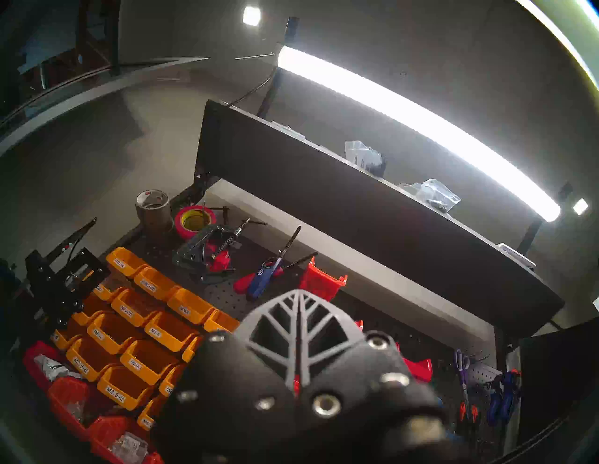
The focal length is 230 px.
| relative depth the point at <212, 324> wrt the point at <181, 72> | -77 cm |
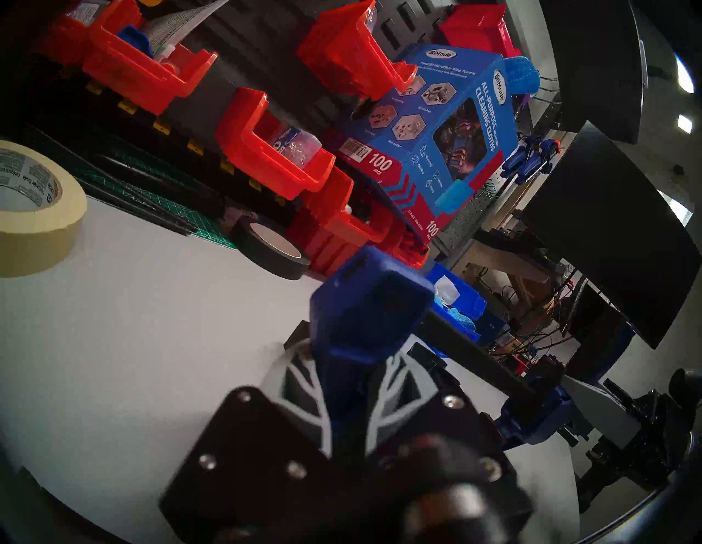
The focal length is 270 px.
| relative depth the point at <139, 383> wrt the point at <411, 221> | -29 cm |
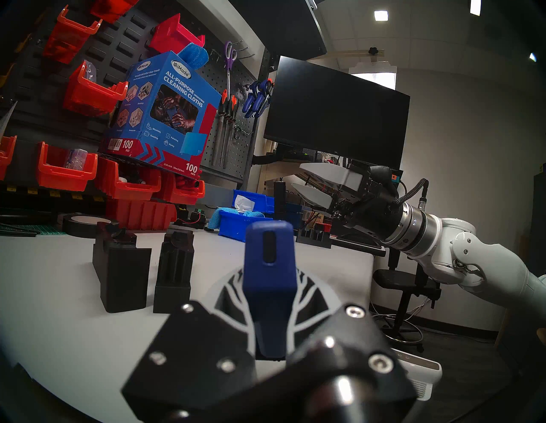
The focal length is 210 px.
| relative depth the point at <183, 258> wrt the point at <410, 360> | -57 cm |
